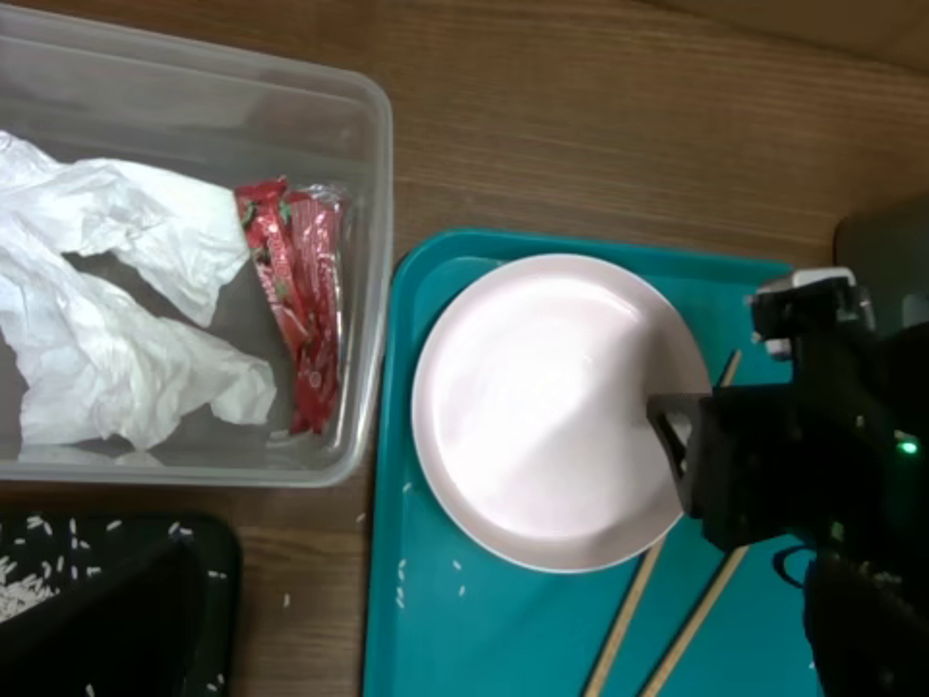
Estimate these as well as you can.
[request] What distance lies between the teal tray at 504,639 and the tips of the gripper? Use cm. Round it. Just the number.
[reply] 30
